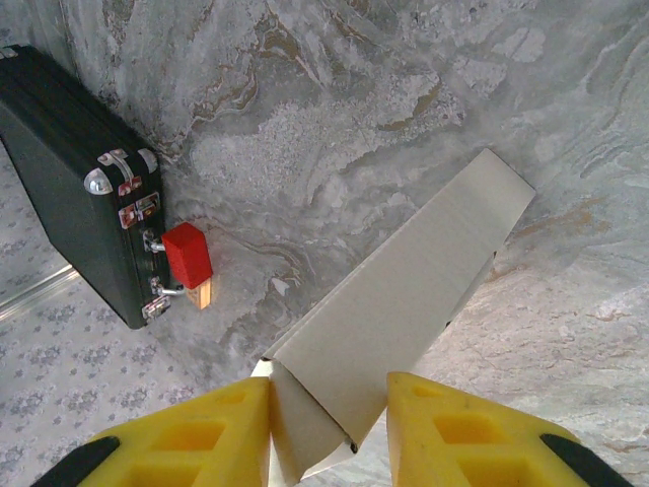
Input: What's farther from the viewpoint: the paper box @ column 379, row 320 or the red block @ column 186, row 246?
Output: The red block
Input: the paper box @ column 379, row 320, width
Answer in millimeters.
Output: About 29 millimeters
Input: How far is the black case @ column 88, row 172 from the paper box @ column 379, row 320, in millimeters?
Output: About 309 millimeters
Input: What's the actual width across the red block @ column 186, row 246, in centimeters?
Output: About 3.8 centimeters
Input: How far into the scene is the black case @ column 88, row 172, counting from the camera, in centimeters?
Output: About 32.0 centimeters
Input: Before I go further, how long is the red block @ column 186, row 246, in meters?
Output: About 0.064 meters
